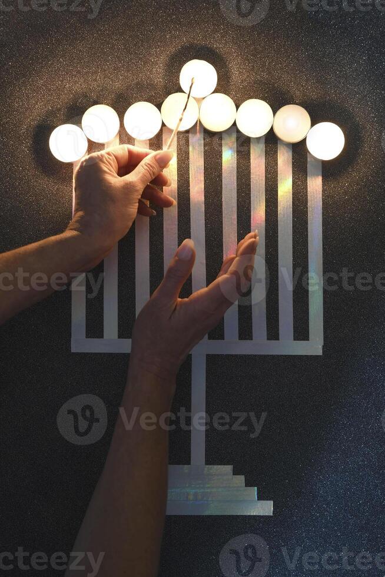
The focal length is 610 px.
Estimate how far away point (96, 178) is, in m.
0.574
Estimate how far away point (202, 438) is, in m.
0.607
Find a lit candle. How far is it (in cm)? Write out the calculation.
Location: (291, 123)
Edges: (283, 141), (300, 106)
Size in pixels = sqrt((300 - 283)**2 + (141 - 106)**2) = 39 px
Actual size ~ 3.8 cm
Distance = focal length * actual size / size in pixels = 610 * 3.8 / 39 = 59.4 cm
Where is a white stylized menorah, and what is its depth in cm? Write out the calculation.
Location: (198, 474)
Edges: (192, 512), (233, 126)
Size in pixels = sqrt((233 - 192)**2 + (512 - 126)**2) = 388 px
Actual size ~ 38.7 cm
Distance = focal length * actual size / size in pixels = 610 * 38.7 / 388 = 60.8 cm
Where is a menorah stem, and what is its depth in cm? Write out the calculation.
Location: (196, 286)
Edges: (196, 126), (199, 463)
Size in pixels = sqrt((199 - 196)**2 + (463 - 126)**2) = 337 px
Actual size ~ 33.6 cm
Distance = focal length * actual size / size in pixels = 610 * 33.6 / 337 = 60.8 cm
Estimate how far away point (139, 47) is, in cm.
62.0
